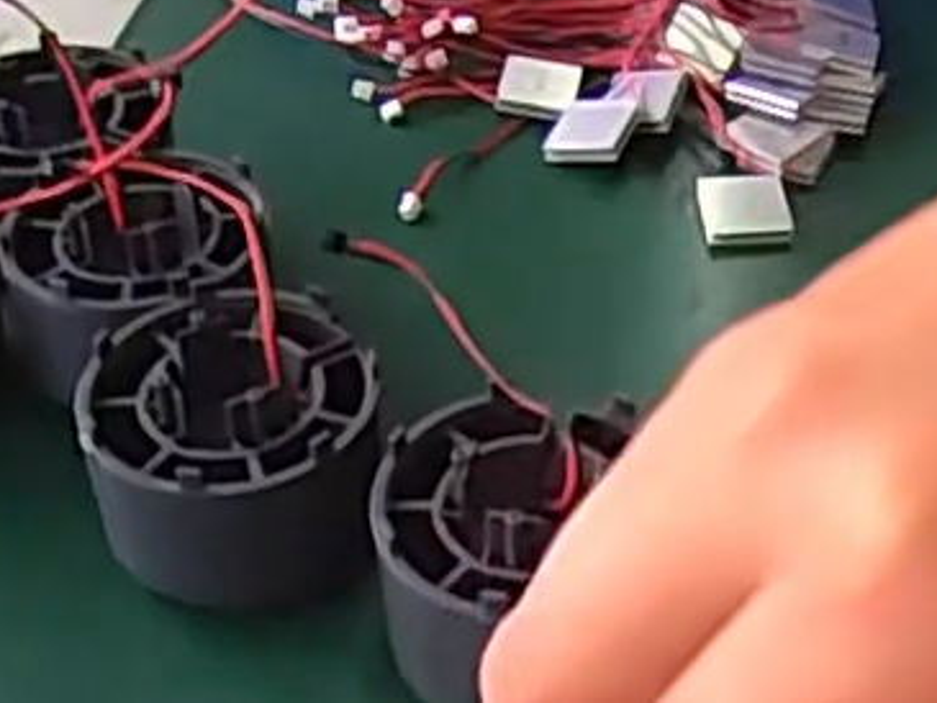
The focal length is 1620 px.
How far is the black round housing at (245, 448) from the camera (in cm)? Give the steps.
Endpoints: (227, 288), (225, 609)
Physical size ≈ 5.9 cm
Size in pixels = √((227 − 225)² + (609 − 288)²) = 321 px
Distance = focal length × physical size / size in pixels = 1620 × 5.9 / 321 = 29.8 cm
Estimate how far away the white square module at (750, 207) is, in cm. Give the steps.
Endpoints: (698, 210), (791, 210)
Physical size ≈ 2.3 cm
Size in pixels = 791 − 698 = 93 px
Distance = focal length × physical size / size in pixels = 1620 × 2.3 / 93 = 40.1 cm
